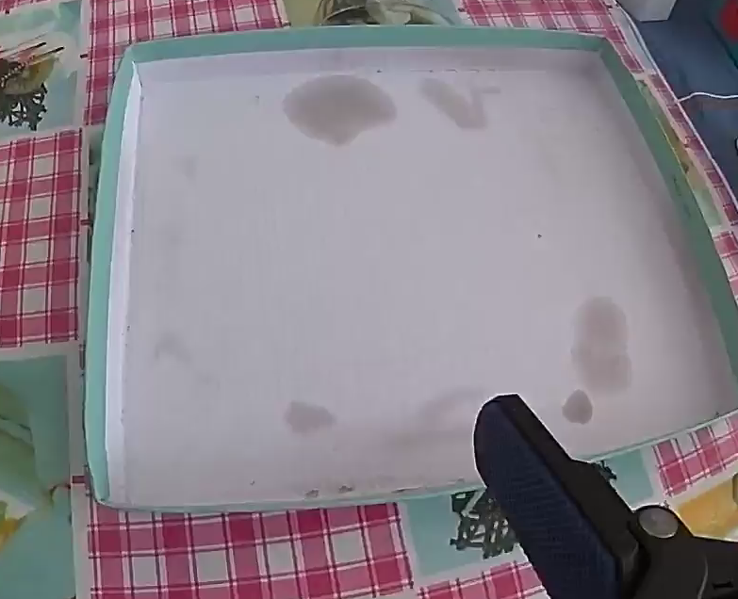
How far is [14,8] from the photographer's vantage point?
304mm

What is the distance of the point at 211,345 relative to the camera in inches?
9.30

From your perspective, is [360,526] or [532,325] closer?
[360,526]

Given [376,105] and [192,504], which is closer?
[192,504]

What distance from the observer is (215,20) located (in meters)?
0.320

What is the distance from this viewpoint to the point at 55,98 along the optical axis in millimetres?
282

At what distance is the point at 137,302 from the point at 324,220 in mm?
94

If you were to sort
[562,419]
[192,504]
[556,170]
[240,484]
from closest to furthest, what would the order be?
[192,504] → [240,484] → [562,419] → [556,170]

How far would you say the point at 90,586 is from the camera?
0.612 ft

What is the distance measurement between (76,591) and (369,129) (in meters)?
0.258

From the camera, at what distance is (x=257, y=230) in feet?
0.858

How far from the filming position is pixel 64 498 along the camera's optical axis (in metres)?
0.201

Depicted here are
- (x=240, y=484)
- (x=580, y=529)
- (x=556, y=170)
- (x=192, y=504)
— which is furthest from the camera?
(x=556, y=170)

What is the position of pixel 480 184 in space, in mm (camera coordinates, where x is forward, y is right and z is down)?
(290, 59, -57)

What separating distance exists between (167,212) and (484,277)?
15.3 centimetres

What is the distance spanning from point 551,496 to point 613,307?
209 mm

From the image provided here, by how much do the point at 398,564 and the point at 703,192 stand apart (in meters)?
0.278

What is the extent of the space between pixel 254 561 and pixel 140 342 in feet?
0.341

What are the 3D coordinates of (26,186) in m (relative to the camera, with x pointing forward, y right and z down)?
(0.256, -0.175, -0.057)

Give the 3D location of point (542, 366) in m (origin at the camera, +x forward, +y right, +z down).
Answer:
(0.254, 0.080, 0.031)

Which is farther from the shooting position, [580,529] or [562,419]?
[562,419]

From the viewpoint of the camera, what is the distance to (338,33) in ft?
0.952

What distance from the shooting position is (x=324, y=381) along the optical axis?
237 millimetres
